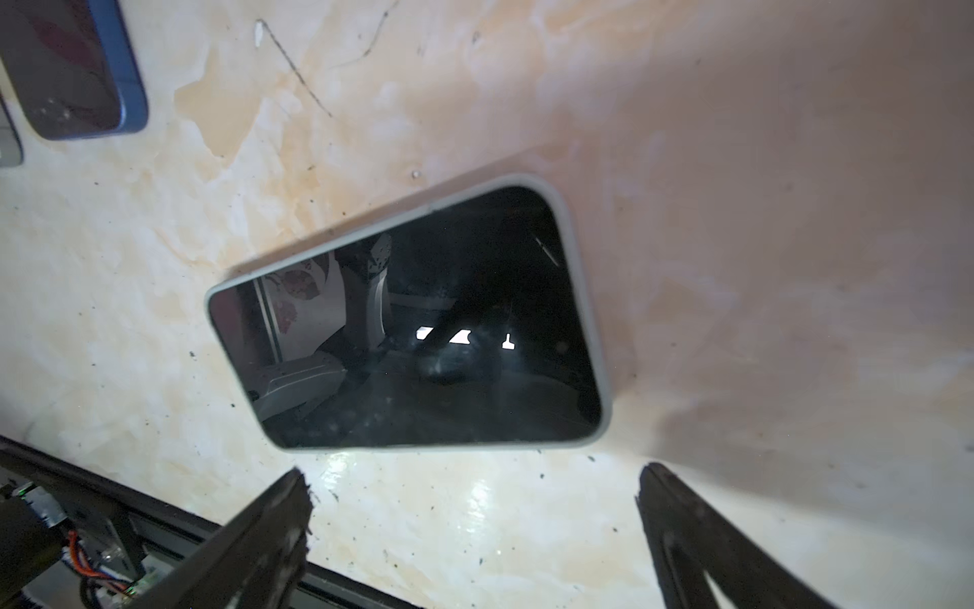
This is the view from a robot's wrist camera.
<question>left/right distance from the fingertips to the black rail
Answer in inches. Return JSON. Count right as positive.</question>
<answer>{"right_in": -9.0}</answer>
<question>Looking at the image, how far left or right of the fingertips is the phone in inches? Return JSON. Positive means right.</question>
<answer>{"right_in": -0.7}</answer>
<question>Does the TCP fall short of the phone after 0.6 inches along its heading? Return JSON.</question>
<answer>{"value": true}</answer>
